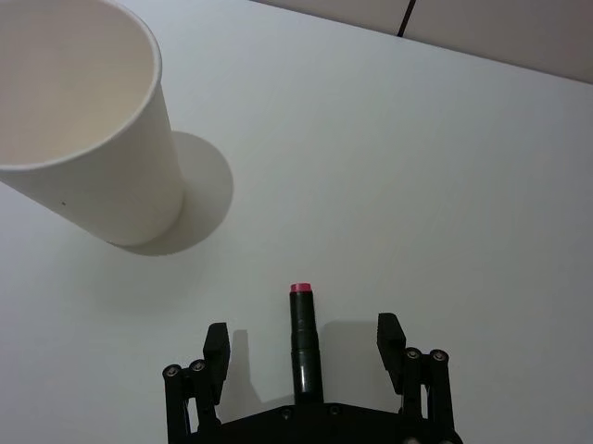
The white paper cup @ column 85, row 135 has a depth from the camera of 206 millimetres.
